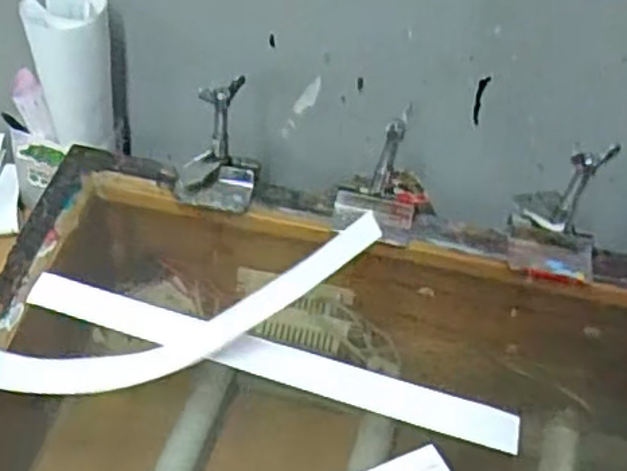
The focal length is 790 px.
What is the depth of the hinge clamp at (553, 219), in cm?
56.0
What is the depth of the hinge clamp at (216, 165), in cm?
59.2
